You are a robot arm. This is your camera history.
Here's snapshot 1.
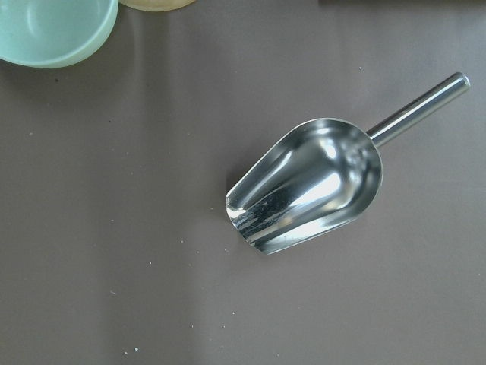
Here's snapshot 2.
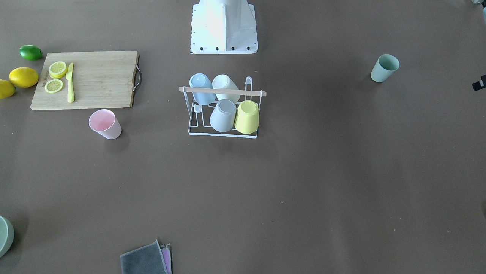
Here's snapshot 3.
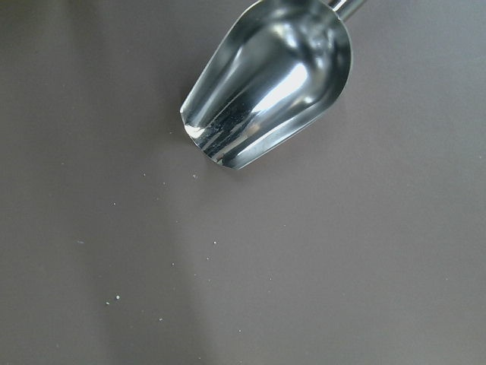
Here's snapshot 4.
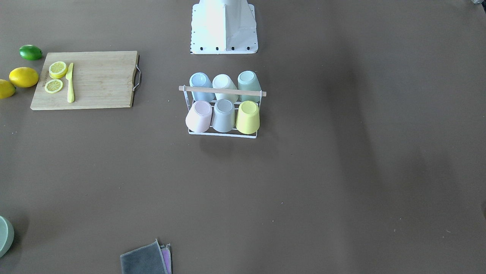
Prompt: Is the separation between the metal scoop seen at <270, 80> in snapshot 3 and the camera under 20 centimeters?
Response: No.

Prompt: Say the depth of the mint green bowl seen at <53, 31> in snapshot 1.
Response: The mint green bowl seen at <53, 31> in snapshot 1 sits about 33.6 centimeters away.

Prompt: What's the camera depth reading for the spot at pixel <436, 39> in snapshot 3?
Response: 30.1 centimeters, roughly.

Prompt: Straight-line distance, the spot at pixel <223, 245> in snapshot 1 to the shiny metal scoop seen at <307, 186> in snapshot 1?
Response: Around 10.1 centimeters.

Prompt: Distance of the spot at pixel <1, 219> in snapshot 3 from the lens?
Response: Close to 31.1 centimeters.

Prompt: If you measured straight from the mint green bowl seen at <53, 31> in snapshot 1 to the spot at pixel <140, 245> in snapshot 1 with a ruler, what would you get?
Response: Best guess: 22.2 centimeters.

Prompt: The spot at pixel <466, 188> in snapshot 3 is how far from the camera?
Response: 31.5 centimeters from the camera.

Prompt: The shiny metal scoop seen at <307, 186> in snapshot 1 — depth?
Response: Maybe 32.3 centimeters.

